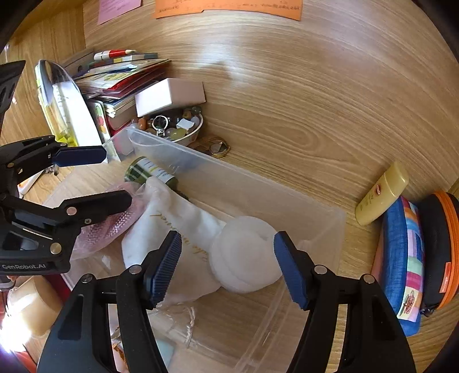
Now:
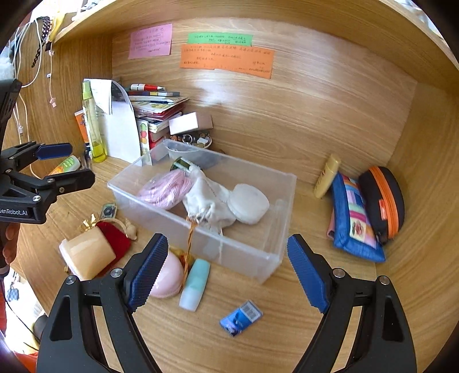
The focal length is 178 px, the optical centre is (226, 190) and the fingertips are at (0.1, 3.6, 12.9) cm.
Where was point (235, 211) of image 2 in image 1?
[220, 274]
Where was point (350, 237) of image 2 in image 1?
[397, 318]
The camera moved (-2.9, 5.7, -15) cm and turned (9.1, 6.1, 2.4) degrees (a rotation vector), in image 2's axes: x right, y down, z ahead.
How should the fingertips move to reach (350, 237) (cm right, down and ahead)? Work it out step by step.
In image 1: (397, 318)
Lens distortion: too large to triangulate
Estimated depth ≈ 21.9 cm
Right of the camera ≈ 19.2 cm
Down from the camera ≈ 7.2 cm
Offset = (right, down, depth) − fingertips = (19.2, 7.2, 21.9) − (0.1, 3.6, 12.9) = (19.1, 3.6, 9.0) cm
Would closing now pinch that exact spot? no
